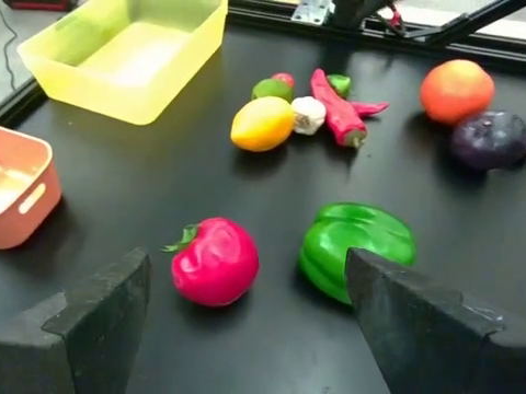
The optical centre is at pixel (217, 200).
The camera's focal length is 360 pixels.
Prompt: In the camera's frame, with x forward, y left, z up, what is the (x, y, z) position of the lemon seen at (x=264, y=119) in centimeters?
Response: (37.8, -5.0, 8.6)

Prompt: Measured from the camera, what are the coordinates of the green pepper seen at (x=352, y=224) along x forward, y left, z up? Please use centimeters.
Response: (26.9, -10.2, -1.9)

